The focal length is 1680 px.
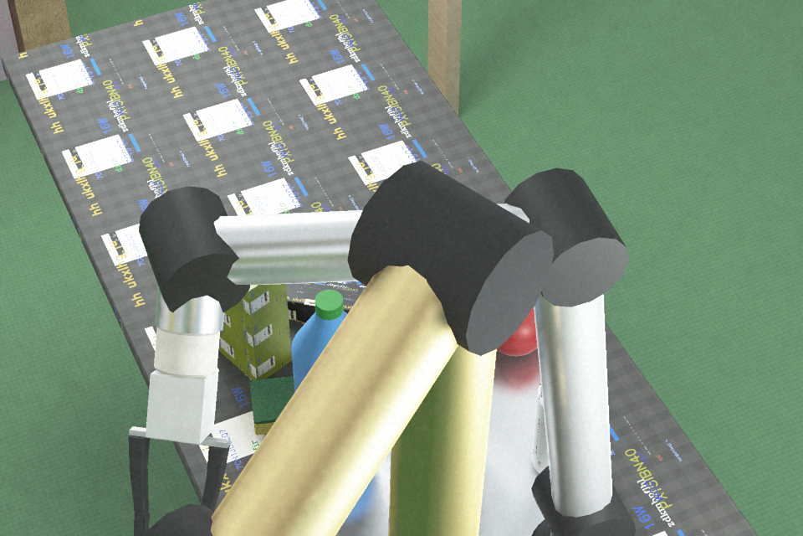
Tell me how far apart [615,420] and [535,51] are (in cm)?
182.8

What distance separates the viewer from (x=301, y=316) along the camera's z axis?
2176mm

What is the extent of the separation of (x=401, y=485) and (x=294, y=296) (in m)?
0.759

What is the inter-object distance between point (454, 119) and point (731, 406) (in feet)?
3.141

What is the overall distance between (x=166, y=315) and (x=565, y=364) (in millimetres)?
378

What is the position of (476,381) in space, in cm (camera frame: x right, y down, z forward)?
(5.9, 8.9, 132.5)

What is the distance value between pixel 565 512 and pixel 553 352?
0.288 metres

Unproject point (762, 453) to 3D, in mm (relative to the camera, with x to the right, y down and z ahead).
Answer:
(649, 333, 3018)

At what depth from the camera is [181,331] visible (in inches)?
60.97

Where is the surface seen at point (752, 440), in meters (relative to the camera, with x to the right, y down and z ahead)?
(0.635, 0.312, 3.037)

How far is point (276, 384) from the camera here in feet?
6.810

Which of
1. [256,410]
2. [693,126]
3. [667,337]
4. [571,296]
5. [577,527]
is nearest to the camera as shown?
[571,296]

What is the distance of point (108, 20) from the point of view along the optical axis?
3850 millimetres

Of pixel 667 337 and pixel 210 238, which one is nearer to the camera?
pixel 210 238

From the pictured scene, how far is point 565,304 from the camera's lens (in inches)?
58.76

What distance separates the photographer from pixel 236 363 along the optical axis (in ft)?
6.985

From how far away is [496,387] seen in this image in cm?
210.8

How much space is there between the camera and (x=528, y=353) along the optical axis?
2126 mm

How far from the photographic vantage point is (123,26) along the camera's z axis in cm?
259.2

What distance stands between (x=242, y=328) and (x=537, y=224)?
67.4cm

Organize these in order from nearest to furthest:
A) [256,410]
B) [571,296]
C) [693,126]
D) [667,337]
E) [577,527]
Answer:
1. [571,296]
2. [577,527]
3. [256,410]
4. [667,337]
5. [693,126]

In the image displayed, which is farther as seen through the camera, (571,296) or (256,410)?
(256,410)

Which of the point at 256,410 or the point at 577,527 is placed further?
the point at 256,410
